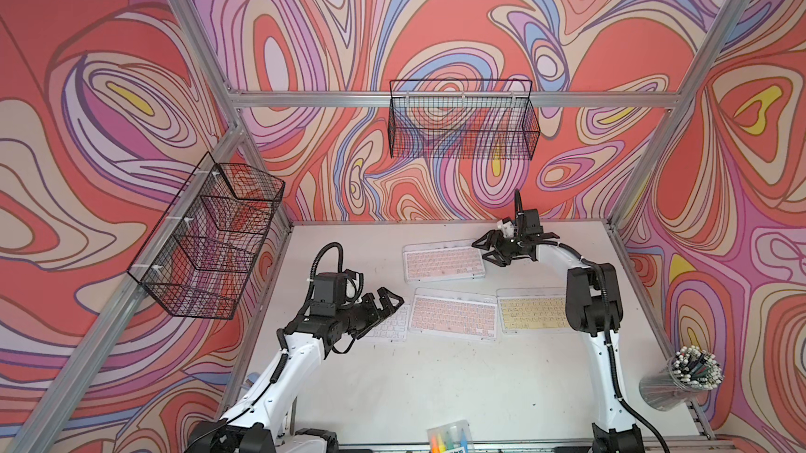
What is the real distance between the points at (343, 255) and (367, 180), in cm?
46.5
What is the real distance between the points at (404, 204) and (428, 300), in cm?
37.7
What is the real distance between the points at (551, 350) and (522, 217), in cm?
36.4
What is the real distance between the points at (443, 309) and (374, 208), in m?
0.459
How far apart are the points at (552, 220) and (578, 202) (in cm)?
10.7
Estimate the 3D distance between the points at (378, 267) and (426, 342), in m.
0.298
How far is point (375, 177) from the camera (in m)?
1.122
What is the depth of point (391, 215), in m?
1.247
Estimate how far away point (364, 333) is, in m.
0.758
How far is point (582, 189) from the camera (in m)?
1.166
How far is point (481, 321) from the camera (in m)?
0.977
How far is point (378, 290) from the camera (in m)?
0.770
